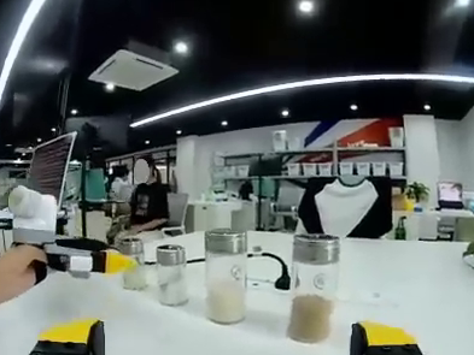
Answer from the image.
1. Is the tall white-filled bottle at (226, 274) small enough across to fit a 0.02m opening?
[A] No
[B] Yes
[A]
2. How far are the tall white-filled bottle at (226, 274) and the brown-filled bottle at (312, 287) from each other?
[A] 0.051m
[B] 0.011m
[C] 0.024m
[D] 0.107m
[D]
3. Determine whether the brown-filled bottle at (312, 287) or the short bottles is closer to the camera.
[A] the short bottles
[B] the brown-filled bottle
[B]
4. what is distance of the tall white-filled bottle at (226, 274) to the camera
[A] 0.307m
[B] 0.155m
[A]
